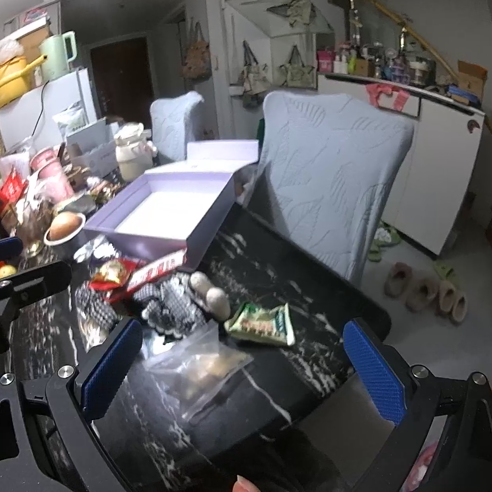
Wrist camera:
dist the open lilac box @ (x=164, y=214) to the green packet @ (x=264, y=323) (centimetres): 32
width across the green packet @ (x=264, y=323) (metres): 0.04
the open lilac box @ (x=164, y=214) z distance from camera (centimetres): 48
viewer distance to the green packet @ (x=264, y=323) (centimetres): 26
